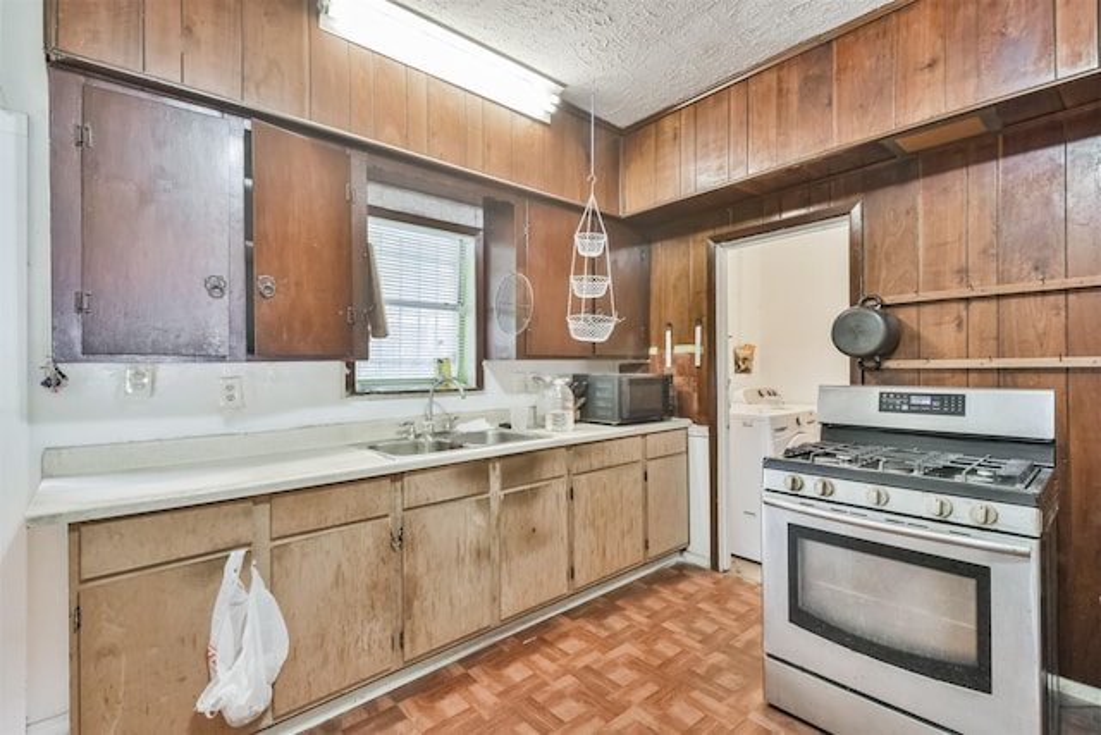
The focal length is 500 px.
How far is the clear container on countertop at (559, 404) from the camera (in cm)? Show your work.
Opposite edges: (558, 377), (560, 432)
True size ~ 32.1 cm
Apparent size = sqrt((560 - 558)**2 + (432 - 377)**2) = 55 px
Depth = focal length * true size / apparent size = 500 * 32.1 / 55 = 291.8 cm
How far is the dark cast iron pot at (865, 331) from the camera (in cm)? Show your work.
Opposite edges: (830, 329), (901, 328)
True size ~ 32.4 cm
Apparent size = sqrt((901 - 830)**2 + (329 - 328)**2) = 71 px
Depth = focal length * true size / apparent size = 500 * 32.4 / 71 = 228.2 cm
